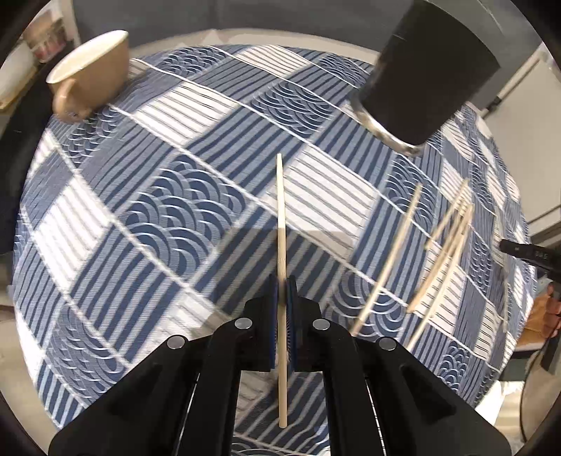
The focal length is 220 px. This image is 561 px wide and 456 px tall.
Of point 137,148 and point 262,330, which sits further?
point 137,148

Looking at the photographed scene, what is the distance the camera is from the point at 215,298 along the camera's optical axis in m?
0.12

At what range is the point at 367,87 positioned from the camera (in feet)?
0.60

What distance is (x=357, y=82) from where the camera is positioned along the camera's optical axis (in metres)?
0.24

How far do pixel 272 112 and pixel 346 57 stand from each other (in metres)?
0.23

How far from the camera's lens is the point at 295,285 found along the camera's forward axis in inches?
4.33

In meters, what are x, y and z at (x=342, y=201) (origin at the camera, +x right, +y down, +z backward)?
(0.049, -0.022, -0.164)

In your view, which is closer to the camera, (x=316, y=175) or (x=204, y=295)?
(x=204, y=295)

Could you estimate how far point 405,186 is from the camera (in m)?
0.19

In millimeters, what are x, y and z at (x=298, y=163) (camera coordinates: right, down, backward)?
(15, -52, -166)

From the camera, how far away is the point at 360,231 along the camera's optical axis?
159mm

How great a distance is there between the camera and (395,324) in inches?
5.53

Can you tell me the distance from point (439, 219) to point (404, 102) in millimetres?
128

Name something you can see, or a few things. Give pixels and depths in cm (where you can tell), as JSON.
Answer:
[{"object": "tan cup", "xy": [91, 70]}, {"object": "loose chopsticks", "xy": [450, 245], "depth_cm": 18.0}, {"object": "pale wooden chopstick", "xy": [281, 210], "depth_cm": 14.9}]

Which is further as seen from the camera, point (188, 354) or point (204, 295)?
point (204, 295)

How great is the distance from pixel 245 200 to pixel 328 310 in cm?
9.4

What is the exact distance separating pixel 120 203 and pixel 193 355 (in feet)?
0.41

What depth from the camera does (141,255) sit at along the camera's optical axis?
0.392ft
